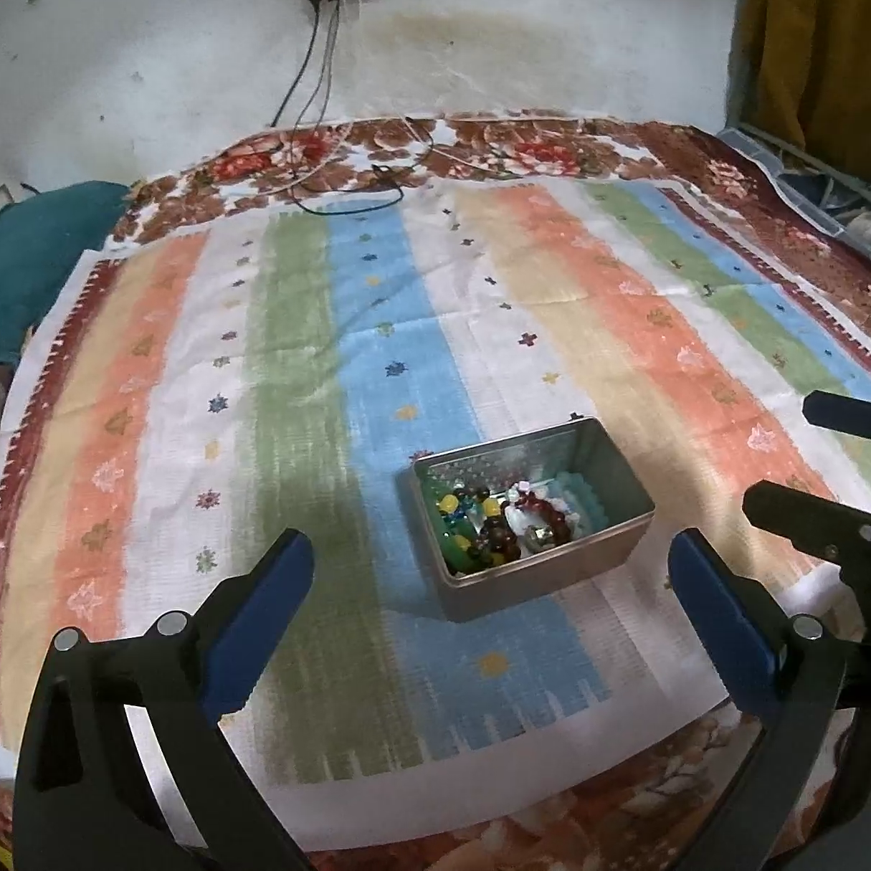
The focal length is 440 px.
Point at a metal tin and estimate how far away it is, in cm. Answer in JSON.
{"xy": [580, 445], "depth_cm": 32.4}
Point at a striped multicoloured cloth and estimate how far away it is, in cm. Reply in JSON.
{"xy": [225, 383], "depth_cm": 38.6}
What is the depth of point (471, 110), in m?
0.89
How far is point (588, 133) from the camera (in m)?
0.93
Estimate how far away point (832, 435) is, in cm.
39.7
